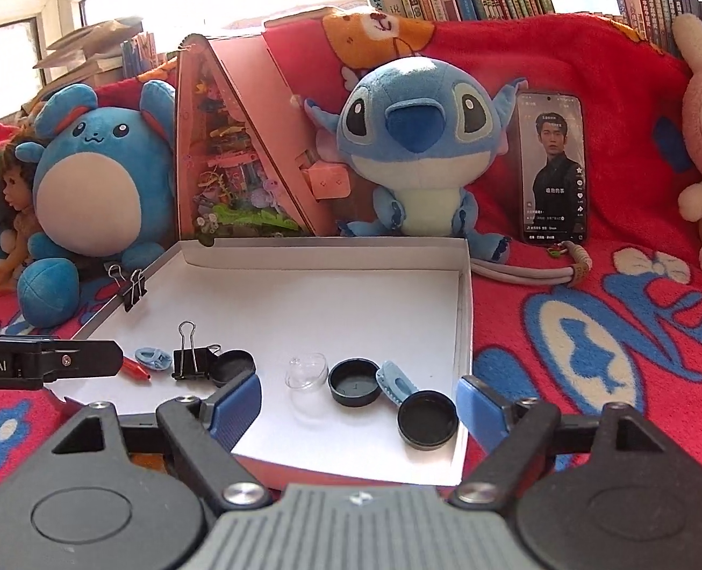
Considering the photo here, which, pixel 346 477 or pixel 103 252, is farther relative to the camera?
pixel 103 252

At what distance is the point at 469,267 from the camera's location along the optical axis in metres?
0.297

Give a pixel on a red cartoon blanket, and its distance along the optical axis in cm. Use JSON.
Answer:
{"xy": [608, 327], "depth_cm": 26.2}

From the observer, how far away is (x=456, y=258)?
341 millimetres

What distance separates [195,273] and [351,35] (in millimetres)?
307

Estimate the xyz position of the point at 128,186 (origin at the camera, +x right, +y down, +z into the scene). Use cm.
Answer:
(-24.2, -10.6, 37.8)

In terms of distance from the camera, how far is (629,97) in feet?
1.062

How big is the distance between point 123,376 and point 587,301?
0.385m

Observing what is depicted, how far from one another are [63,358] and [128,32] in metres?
0.538

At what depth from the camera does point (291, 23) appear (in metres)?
0.399

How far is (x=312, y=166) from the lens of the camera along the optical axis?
0.392m

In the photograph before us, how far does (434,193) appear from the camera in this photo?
34.4 centimetres

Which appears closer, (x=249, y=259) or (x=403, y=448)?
(x=403, y=448)

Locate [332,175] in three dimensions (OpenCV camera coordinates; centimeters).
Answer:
(-1.8, -10.7, 38.2)

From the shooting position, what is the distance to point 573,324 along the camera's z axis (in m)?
0.272

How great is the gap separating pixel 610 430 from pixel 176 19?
2.514ft

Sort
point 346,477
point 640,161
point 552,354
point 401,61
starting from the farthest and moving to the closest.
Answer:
point 640,161
point 401,61
point 552,354
point 346,477

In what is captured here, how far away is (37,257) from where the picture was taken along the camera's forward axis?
0.394 meters
